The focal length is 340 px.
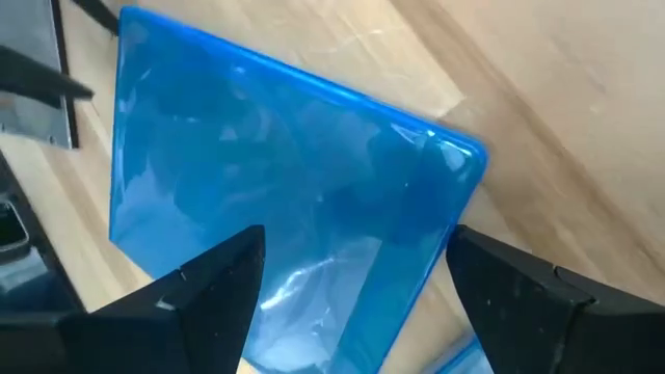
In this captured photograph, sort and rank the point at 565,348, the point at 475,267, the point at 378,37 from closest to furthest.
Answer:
the point at 565,348
the point at 475,267
the point at 378,37

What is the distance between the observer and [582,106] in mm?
86

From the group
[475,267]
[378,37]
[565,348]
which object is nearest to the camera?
[565,348]

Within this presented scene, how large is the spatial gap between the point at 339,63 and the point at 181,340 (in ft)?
0.320

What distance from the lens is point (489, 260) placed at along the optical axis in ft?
0.265

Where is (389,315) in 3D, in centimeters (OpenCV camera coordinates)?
(2.1, 4.6, 12.3)

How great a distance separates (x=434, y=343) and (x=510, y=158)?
71 mm

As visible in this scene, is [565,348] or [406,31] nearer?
[565,348]

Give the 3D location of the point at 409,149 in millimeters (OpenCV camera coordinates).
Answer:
(25, -12, 105)

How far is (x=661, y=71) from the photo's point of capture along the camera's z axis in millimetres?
77

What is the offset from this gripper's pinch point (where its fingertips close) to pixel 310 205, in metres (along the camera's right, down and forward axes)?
(-0.018, -0.012, 0.018)

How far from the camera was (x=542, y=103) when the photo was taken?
0.090 meters

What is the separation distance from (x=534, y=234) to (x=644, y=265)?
25 millimetres

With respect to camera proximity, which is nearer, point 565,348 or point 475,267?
point 565,348

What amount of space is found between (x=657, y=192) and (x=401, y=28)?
8.1 cm

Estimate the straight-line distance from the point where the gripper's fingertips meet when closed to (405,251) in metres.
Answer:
0.016

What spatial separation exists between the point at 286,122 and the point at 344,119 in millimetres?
24

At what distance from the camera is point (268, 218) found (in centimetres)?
13.7

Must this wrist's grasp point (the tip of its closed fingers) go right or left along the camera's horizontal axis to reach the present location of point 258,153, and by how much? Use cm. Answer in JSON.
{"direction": "left", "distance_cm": 3.9}

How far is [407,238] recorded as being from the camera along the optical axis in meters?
0.112

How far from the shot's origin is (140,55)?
148mm

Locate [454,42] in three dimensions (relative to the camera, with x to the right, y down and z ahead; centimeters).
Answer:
(3.6, -4.3, 9.8)

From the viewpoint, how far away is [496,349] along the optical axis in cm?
8.0

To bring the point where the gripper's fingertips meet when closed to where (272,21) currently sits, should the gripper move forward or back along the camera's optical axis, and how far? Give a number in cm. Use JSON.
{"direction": "forward", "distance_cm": 2.1}

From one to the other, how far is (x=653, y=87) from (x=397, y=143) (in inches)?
2.45

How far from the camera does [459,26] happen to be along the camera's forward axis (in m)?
0.097
